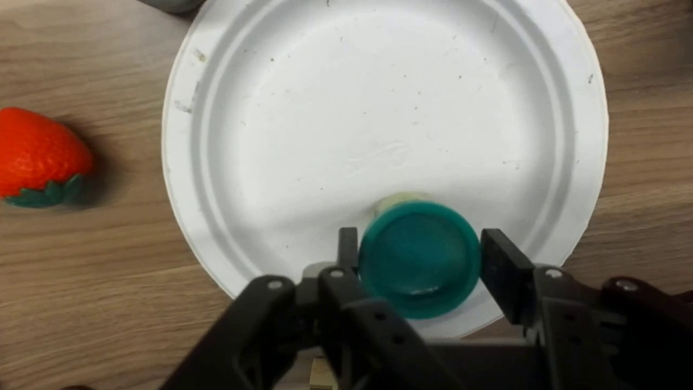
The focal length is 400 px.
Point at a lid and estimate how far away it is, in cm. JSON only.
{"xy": [419, 255], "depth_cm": 17.3}
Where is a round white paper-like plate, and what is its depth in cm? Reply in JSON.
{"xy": [347, 102], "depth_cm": 20.9}
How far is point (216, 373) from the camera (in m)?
0.084
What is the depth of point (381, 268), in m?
0.175
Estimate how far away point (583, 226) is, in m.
0.200
